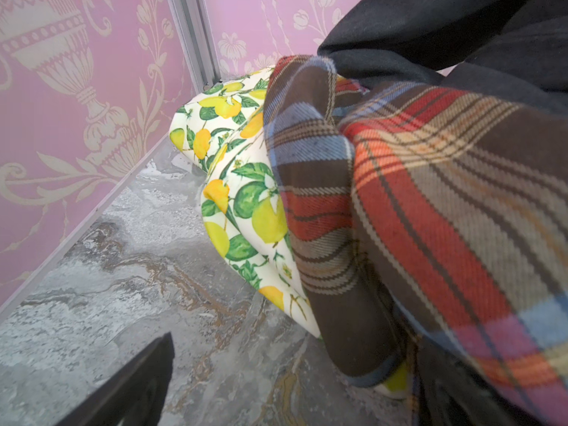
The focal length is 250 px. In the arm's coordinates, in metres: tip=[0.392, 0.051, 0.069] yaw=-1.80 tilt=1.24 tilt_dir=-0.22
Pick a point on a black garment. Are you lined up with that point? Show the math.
Black garment: at (558, 45)
Where the gripper would land if it went straight down: (295, 386)
Offset right in the picture ≈ 0.121 m
Offset up in the picture ≈ 0.097 m
Picture right, in the arm's axes = (cos(yaw), sin(yaw)) = (cos(-1.80), sin(-1.80)) = (-0.227, -0.974)
Picture up, in the arm's axes = (-sin(yaw), cos(yaw)) = (0.974, -0.227)
Move = offset right × picture right + offset up × picture up = 0.121 × (-0.227, -0.974) + 0.097 × (0.974, -0.227) = (0.067, -0.140) m
Target = tip + move = (0.392, 0.051) + (0.067, -0.140) = (0.459, -0.089) m
Distance to move = √(0.067² + (-0.140)²) = 0.155 m
Lined up (within 0.02 m)? 0.155 ≥ 0.02, so no
